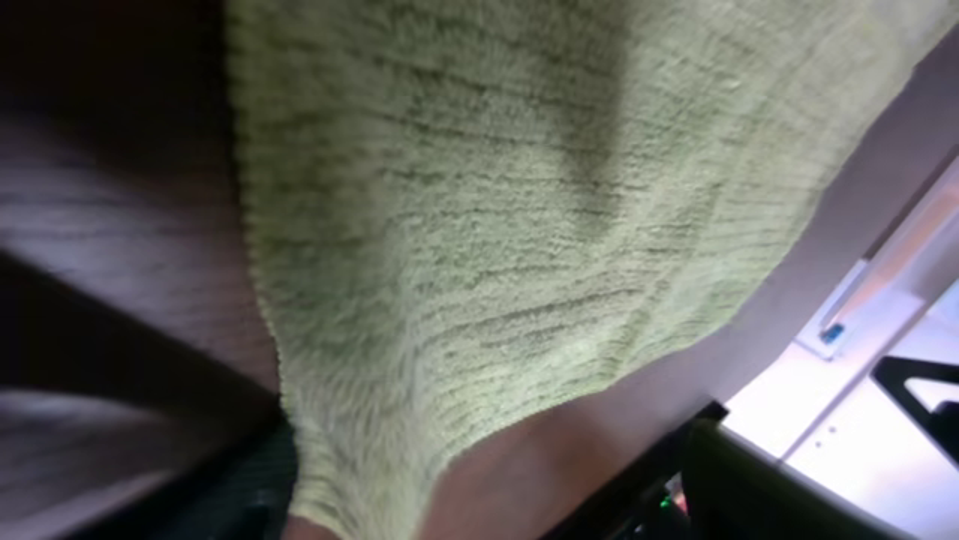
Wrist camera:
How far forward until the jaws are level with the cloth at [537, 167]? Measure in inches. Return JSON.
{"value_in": 1.0}
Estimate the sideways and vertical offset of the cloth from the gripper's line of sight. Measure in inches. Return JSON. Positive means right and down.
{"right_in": 0.5, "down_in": -1.9}
